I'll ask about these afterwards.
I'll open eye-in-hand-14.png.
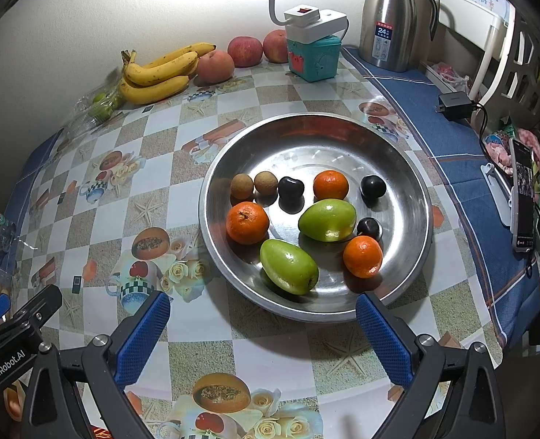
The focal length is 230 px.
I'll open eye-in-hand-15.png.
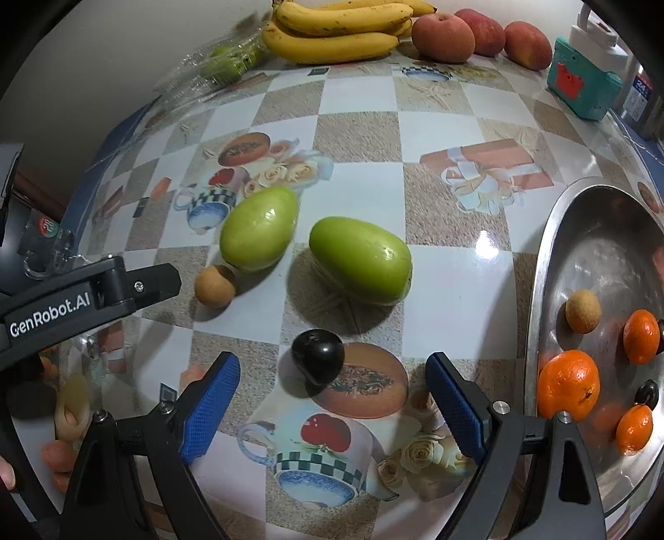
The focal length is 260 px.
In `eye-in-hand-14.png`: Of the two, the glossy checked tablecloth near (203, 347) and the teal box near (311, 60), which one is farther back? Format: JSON {"value": "teal box"}
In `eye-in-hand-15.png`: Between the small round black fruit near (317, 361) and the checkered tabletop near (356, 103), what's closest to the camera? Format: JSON {"value": "small round black fruit"}
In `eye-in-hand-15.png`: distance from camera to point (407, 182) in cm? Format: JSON {"value_cm": 14.8}
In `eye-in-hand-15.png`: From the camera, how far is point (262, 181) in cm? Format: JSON {"value_cm": 17.3}
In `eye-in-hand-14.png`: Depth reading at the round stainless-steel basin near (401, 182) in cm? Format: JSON {"value_cm": 22.2}
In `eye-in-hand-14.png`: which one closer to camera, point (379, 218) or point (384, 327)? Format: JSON {"value": "point (384, 327)"}
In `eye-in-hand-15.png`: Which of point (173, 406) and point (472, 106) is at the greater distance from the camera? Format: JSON {"value": "point (472, 106)"}
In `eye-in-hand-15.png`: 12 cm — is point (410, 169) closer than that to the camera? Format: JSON {"value": false}
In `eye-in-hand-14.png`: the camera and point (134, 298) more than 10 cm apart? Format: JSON {"value": true}
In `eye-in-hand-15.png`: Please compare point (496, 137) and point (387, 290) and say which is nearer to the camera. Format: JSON {"value": "point (387, 290)"}
